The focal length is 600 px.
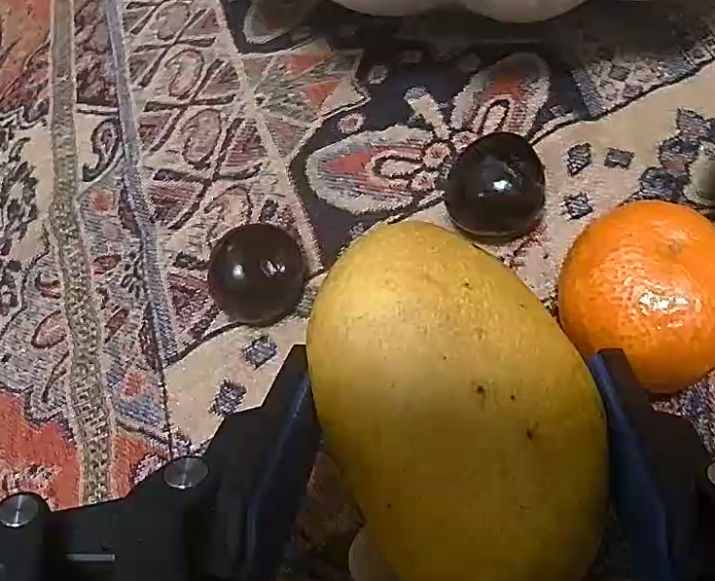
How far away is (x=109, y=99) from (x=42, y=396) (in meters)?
0.126

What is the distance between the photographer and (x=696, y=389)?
0.433 ft

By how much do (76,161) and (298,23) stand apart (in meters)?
0.106

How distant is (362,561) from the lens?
0.403 ft

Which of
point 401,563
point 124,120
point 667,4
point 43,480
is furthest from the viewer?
point 124,120

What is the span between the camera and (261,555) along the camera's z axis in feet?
0.249

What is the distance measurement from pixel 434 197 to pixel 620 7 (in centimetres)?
11.0

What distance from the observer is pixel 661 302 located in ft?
0.370

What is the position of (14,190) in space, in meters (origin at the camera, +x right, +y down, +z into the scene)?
(-0.145, -0.036, 0.218)

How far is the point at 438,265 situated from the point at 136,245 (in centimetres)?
12.6

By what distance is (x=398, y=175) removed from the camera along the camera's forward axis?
0.597ft

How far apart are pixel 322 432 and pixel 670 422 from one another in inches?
2.32

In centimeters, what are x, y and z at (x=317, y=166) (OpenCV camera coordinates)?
(-1.3, -3.9, 19.0)

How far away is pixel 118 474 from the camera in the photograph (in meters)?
0.157

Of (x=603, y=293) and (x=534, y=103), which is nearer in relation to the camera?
(x=603, y=293)

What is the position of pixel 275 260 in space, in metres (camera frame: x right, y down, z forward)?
(-0.022, -0.008, 0.160)

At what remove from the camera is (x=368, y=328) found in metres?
0.096

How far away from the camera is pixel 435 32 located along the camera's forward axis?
0.676ft

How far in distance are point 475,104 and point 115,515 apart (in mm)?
161

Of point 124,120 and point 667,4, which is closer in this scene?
point 667,4

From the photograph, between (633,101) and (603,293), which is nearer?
(603,293)

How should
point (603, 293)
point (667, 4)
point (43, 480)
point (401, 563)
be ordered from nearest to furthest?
point (401, 563) < point (603, 293) < point (43, 480) < point (667, 4)

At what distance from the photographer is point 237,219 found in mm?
186
